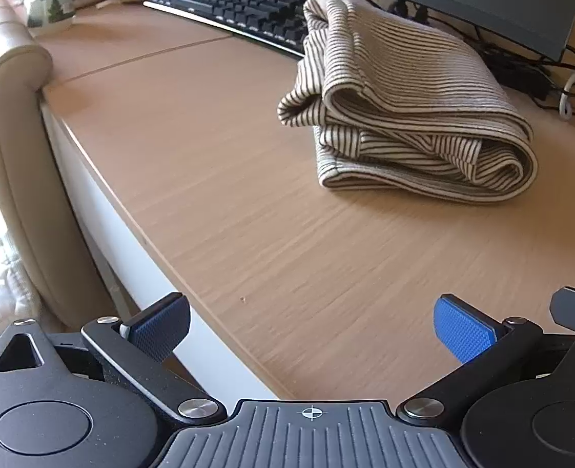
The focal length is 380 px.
Figure out the depth difference between the spot at column 118, row 135 and the closer spot at column 331, row 22
Roughly is fine. -> about 4 cm
Please tell me the depth of the spot at column 339, row 27 as seen from the camera. Roughly is fine. -> about 22 cm
Is the spot at column 118, row 49 farther from the camera than the spot at column 433, row 95, or is it the other way around? -> the spot at column 118, row 49
Need depth of the spot at column 285, row 308 from the camera. Roughly is fine. -> about 18 cm
how far away is the spot at column 87, row 139 from the camera in this shot
Roughly is fine. -> about 26 cm
What distance separates the spot at column 118, row 135 from the spot at column 339, row 27? Roughly is fine. -> about 18 cm
